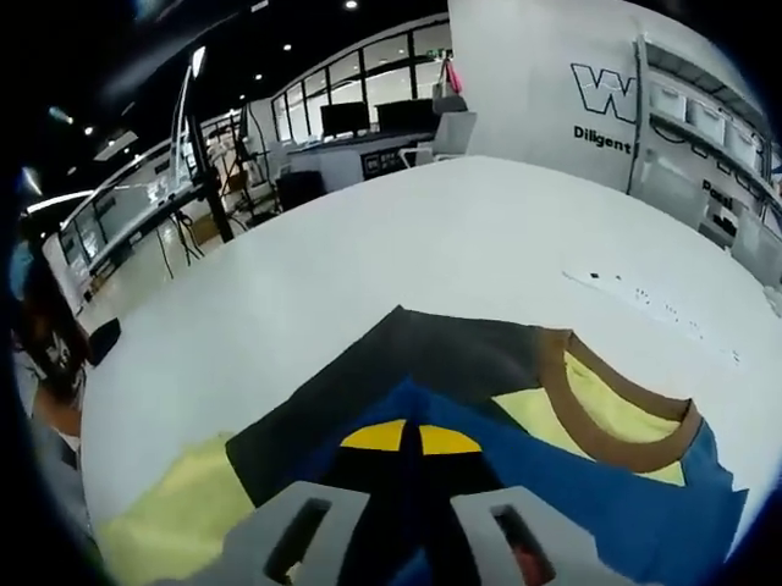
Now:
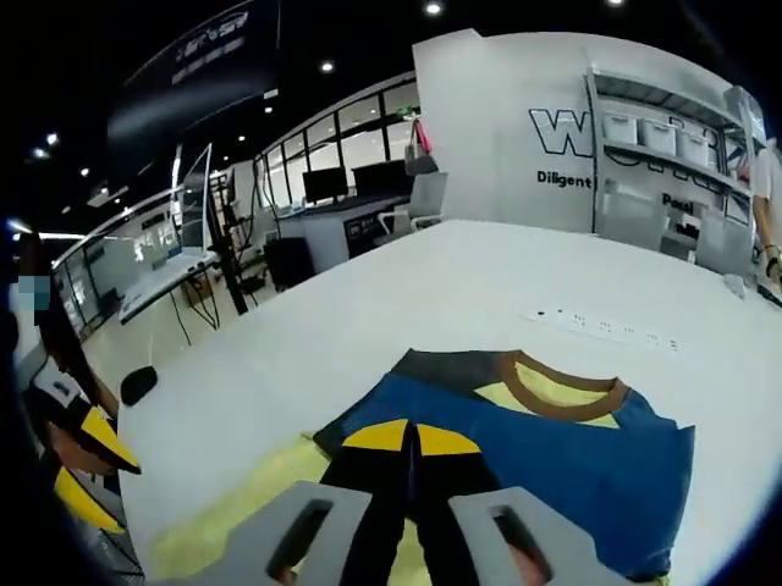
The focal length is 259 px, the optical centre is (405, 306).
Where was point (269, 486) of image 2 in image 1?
[211, 420]
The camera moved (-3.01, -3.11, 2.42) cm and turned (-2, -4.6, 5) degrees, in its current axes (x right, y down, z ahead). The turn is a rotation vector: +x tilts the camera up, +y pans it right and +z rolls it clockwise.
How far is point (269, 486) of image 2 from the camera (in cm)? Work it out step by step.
Match in image 1: (211, 420)
Lens distortion: too large to triangulate
Depth ≈ 12.1 cm
